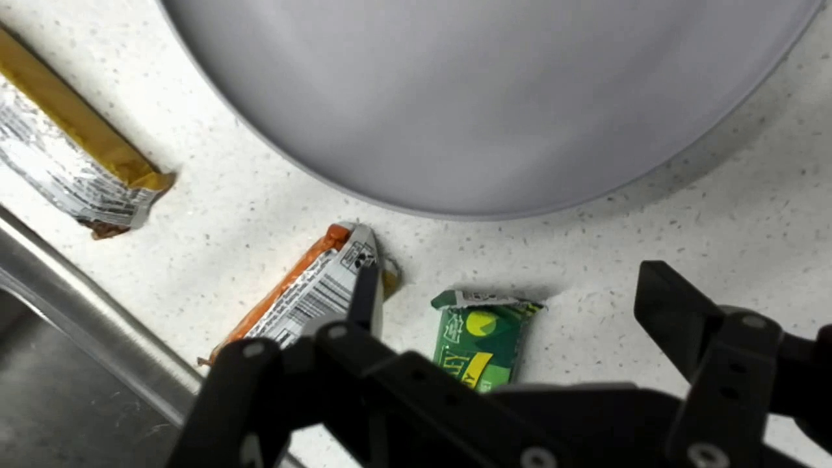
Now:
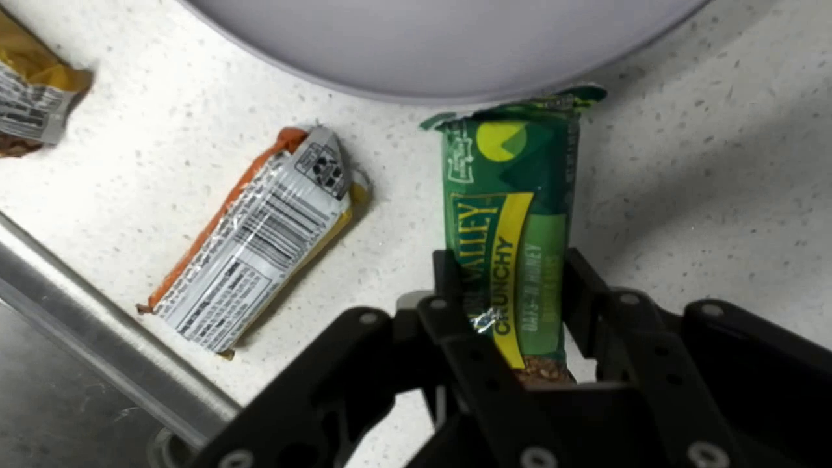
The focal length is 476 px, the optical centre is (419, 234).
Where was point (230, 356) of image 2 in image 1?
hidden
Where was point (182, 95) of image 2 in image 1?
[248, 194]
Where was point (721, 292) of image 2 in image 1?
hidden
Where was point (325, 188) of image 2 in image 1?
hidden
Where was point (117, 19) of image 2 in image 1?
[200, 135]
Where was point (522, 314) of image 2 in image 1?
hidden
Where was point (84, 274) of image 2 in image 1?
[152, 328]
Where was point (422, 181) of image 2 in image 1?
[441, 269]
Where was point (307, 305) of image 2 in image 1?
hidden
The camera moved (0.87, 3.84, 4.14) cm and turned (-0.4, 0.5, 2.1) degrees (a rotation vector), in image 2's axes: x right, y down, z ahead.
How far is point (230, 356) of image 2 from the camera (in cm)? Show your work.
In image 1: hidden, so can't triangulate
Estimated depth: about 22.5 cm
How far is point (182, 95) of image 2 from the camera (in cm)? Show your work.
In image 1: (248, 194)
Lens distortion: small
With the camera's turn undone = (248, 194) rotated by (0.4, -0.5, -2.1) degrees = (242, 197)
Parallax in y = 197 - 95 = 102 px
Pixels from centre = 197 - 234 = -37 px
Depth = (focal length * move down - pixels from centre * move ahead) / parallax = (476 * 3.84 - (-37) * 4.14) / 102 = (1827.84 - (-153.18)) / 102 = 1981.02 / 102 = 19.4 cm
